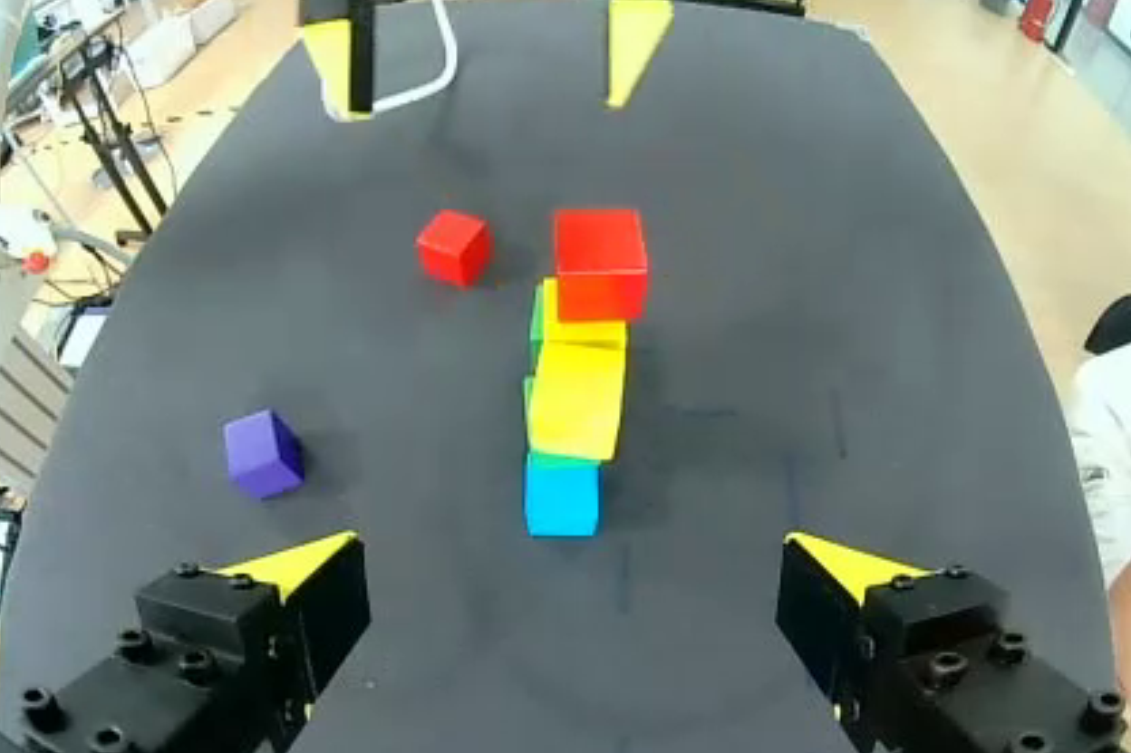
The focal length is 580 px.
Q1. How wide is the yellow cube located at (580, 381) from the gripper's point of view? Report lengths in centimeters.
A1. 2.9 centimeters.

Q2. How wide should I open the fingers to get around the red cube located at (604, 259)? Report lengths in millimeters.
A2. 29 millimeters.

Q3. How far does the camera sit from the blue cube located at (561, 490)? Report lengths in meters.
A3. 0.234 meters.

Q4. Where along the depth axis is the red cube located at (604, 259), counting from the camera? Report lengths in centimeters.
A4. 19.1 centimeters.

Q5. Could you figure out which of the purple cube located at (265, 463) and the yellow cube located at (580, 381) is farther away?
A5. The purple cube.

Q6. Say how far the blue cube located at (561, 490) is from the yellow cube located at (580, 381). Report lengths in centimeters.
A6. 6.2 centimeters.

